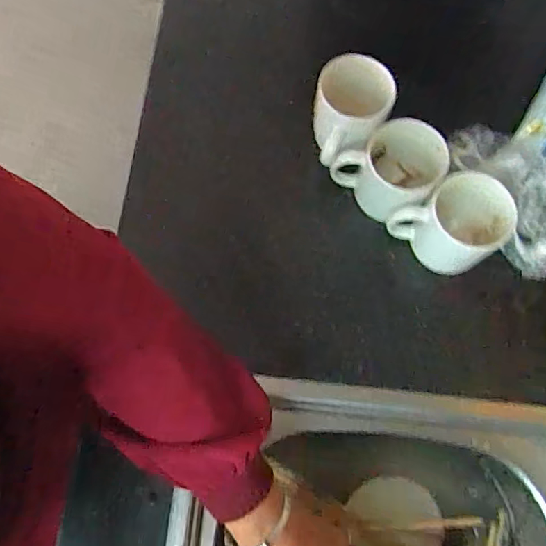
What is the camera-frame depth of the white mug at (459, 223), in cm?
48.0
